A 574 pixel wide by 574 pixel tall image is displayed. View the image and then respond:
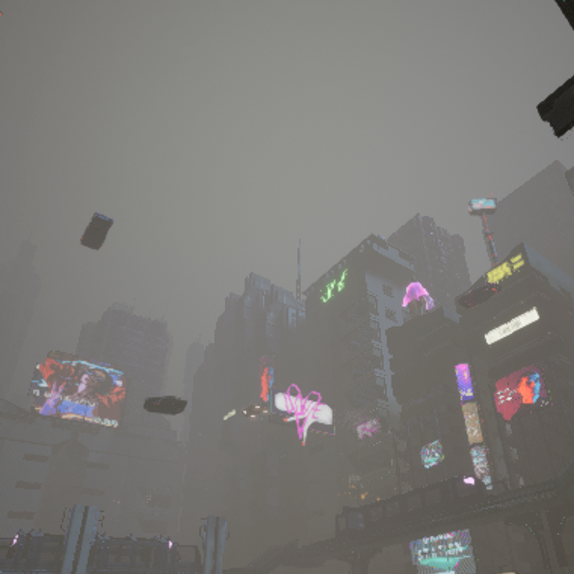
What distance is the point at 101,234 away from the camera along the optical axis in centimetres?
4967

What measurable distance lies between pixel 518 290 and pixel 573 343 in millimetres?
9284

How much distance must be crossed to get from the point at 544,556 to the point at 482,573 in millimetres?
16901

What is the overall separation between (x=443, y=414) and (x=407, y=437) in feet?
19.7

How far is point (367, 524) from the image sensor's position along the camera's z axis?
52.1m

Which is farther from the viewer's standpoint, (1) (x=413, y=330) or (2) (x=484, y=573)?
(1) (x=413, y=330)

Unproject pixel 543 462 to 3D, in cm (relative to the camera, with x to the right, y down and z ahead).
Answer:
(2840, 1954, 4790)

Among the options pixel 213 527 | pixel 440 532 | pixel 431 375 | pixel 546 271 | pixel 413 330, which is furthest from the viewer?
pixel 413 330

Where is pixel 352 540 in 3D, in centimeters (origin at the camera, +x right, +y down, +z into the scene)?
(790, 3037, 5348)

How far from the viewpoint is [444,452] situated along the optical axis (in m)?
60.2

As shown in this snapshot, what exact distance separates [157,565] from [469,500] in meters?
33.5

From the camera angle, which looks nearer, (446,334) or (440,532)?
(440,532)

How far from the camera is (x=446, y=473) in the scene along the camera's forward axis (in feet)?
192

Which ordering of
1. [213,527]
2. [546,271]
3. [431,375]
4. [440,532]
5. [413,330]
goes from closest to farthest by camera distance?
1. [440,532]
2. [213,527]
3. [546,271]
4. [431,375]
5. [413,330]

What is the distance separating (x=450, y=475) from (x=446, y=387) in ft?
41.1

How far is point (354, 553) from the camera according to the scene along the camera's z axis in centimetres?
5638

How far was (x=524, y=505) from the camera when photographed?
3769 cm

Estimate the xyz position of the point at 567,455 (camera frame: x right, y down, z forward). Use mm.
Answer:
(30009, 18040, 45996)

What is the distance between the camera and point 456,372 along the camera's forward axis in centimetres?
6264

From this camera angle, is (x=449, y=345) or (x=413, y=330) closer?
(x=449, y=345)

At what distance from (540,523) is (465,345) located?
2748 cm

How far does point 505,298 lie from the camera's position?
59740 millimetres

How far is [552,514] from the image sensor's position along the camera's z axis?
37.8 meters
